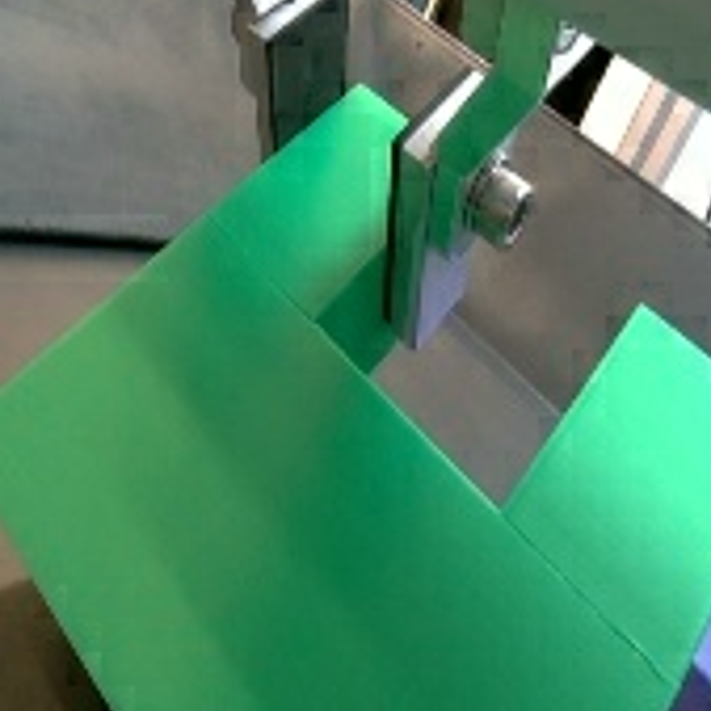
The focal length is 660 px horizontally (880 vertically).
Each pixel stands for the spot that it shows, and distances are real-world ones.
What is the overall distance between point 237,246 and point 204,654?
0.192 ft

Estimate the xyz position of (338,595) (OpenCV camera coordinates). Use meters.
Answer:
(-0.002, 0.026, 0.094)

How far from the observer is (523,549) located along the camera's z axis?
0.098m

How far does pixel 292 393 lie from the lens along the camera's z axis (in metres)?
0.109

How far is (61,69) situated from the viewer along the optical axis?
318 mm

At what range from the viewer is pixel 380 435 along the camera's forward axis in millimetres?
107

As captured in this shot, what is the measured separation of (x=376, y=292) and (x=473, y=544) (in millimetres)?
48

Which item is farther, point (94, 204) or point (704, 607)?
point (94, 204)

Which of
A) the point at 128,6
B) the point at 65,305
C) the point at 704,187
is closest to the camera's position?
the point at 65,305

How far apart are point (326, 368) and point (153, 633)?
0.139 ft

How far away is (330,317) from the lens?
0.398 feet

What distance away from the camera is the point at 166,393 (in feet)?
0.356

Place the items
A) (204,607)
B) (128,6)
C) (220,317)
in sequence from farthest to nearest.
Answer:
(128,6)
(220,317)
(204,607)

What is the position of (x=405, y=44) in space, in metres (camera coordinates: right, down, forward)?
(0.046, -0.215, 0.611)

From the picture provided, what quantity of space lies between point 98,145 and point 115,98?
0.026 m

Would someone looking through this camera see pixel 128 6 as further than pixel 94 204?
Yes

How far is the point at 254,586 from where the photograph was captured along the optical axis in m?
0.094

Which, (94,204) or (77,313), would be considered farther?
(94,204)

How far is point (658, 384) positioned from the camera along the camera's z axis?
112 millimetres

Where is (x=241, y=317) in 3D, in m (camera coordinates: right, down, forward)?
(-0.020, -0.005, 0.116)

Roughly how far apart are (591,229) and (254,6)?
45.1 centimetres

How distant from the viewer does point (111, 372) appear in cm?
11.0
